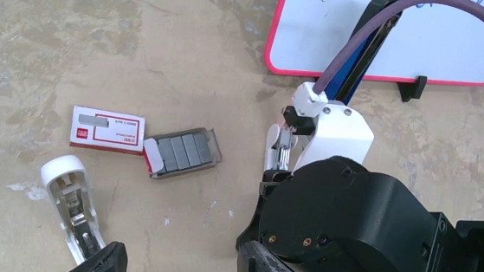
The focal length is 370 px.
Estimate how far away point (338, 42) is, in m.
0.422
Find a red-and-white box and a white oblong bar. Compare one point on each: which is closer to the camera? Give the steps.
Red-and-white box: at (106, 129), depth ≈ 35.6 cm
White oblong bar: at (80, 227), depth ≈ 30.5 cm
Compare the depths: 30.5 < 35.6
Closer to the camera: white oblong bar
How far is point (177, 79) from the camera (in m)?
0.411
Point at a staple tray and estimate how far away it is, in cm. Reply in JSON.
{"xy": [182, 152], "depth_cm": 38.5}
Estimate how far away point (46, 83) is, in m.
0.360
